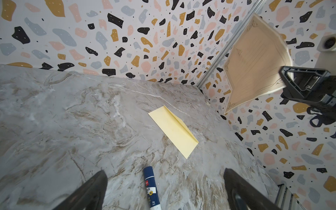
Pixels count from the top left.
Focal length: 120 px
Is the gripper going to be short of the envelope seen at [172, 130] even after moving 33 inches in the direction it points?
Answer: Nope.
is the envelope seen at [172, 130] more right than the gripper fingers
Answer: Yep.
